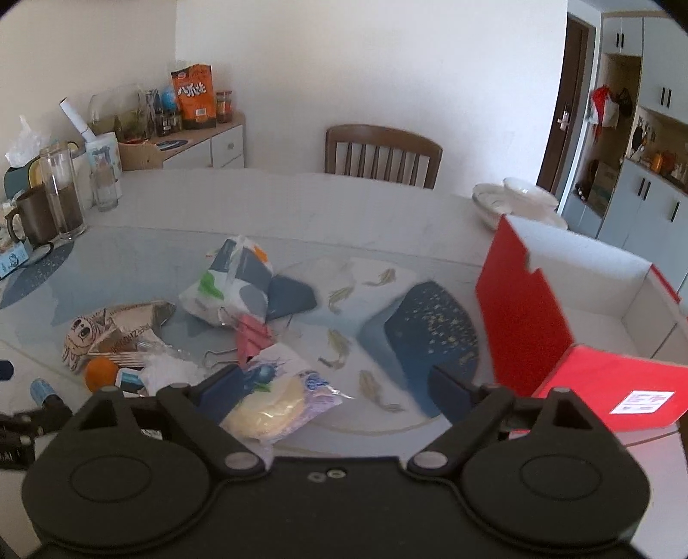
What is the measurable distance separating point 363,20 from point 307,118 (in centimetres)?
48.3

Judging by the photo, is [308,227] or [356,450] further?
[308,227]

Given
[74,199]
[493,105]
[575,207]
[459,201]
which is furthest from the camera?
[575,207]

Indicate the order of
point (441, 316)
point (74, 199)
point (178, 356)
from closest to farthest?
point (178, 356) → point (441, 316) → point (74, 199)

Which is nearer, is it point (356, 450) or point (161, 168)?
point (356, 450)

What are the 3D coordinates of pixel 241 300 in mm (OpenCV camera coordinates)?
(-89, 7, 289)

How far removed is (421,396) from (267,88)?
4.251 feet

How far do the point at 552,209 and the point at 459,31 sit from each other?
0.936m

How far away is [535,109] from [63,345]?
1.563 m

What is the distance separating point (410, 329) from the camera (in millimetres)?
325

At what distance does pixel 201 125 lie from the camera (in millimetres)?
1014

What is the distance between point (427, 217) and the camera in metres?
0.545

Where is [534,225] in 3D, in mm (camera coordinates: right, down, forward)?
(232, -80, 320)

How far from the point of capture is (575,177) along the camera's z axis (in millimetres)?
2274

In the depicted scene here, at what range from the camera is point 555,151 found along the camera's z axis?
234.1 cm

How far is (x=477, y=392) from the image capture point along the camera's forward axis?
3.73 inches

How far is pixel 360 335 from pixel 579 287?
0.316 m

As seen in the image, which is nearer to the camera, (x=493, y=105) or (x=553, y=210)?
(x=553, y=210)

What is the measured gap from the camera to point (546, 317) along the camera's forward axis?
204 millimetres

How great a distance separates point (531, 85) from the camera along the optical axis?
91.1 cm

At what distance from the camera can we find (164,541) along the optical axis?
32 millimetres

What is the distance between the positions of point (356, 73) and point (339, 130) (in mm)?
249

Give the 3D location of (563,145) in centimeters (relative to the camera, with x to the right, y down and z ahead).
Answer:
(218.9, -143.6, 227.3)
